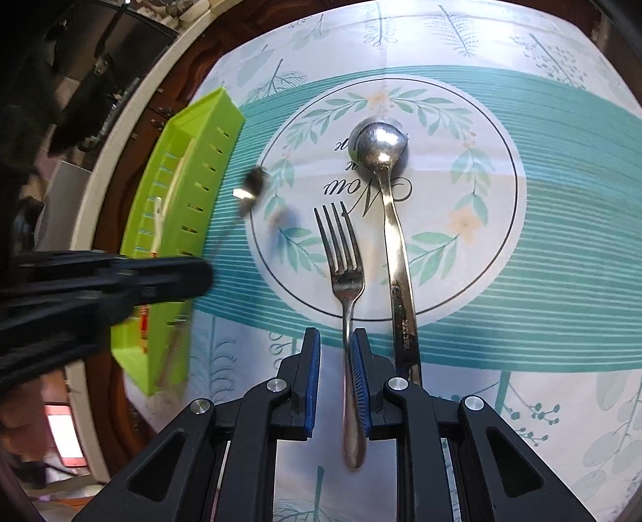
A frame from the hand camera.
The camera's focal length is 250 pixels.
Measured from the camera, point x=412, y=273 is 13 cm away.
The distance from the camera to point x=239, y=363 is 17 cm.
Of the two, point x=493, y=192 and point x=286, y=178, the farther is point x=286, y=178.
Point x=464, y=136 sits 13 cm from the camera.
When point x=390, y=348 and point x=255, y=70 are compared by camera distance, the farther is point x=255, y=70.
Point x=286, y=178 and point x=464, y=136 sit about 13 cm from each other.
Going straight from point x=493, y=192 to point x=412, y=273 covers 7 cm.
